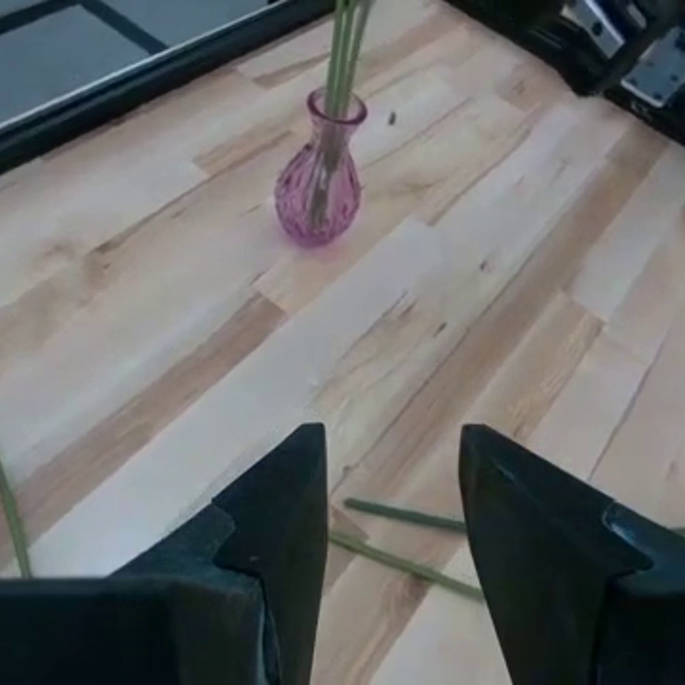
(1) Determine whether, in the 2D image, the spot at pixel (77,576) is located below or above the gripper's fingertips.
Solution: below
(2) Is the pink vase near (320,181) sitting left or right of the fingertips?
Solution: left
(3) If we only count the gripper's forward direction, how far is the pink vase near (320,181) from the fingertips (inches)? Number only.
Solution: 13
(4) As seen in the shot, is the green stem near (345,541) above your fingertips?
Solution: no
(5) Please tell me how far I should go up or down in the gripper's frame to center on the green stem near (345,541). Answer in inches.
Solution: 7 down
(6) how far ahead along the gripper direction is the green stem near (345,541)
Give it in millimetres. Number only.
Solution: 194
